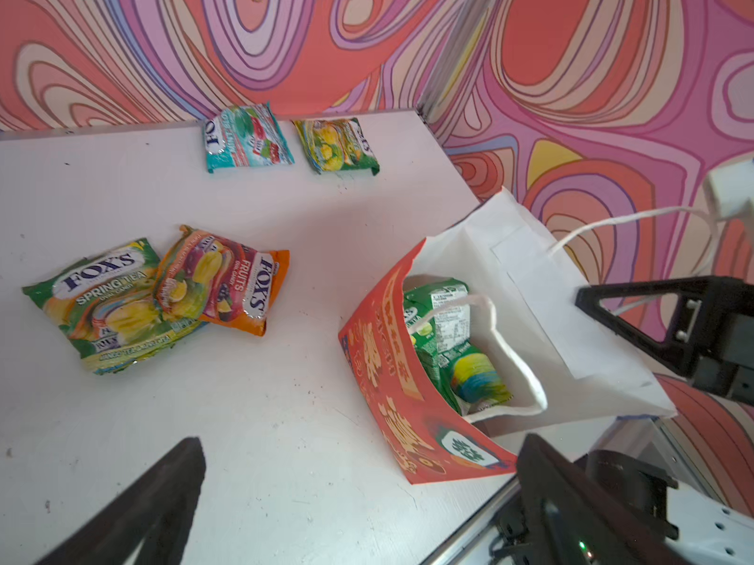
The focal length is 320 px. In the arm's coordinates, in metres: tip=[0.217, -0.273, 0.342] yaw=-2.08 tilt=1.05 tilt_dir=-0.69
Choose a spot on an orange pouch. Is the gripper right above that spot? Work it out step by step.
Orange pouch: at (232, 284)
Where the gripper would land: (259, 482)
Offset right in the image ≈ -0.070 m
Offset up in the image ≈ 0.207 m
Image right, in the arm's axes = (cos(yaw), sin(yaw)) = (cos(-2.08), sin(-2.08)) = (-0.487, -0.873)
Image up, in the arm's axes = (-sin(yaw), cos(yaw)) = (0.873, -0.487)
Move = offset right · image right + offset up · image up = -0.070 · (-0.487, -0.873) + 0.207 · (0.873, -0.487) = (0.215, -0.040) m
New position = tip + move = (0.217, -0.273) + (0.215, -0.040) = (0.432, -0.313) m
Distance to move = √(0.215² + (-0.040)²) = 0.219 m
Lined up (within 0.02 m)? 0.219 ≥ 0.02, so no
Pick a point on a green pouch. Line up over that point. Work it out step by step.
Green pouch: at (110, 302)
Where the gripper would land: (259, 482)
Offset right in the image ≈ -0.196 m
Offset up in the image ≈ 0.166 m
Image right, in the arm's axes = (cos(yaw), sin(yaw)) = (cos(-2.08), sin(-2.08)) = (-0.487, -0.873)
Image up, in the arm's axes = (-sin(yaw), cos(yaw)) = (0.873, -0.487)
Move = offset right · image right + offset up · image up = -0.196 · (-0.487, -0.873) + 0.166 · (0.873, -0.487) = (0.240, 0.090) m
New position = tip + move = (0.217, -0.273) + (0.240, 0.090) = (0.457, -0.183) m
Distance to move = √(0.240² + 0.090²) = 0.256 m
Lined up already (within 0.02 m)? 0.256 ≥ 0.02, so no
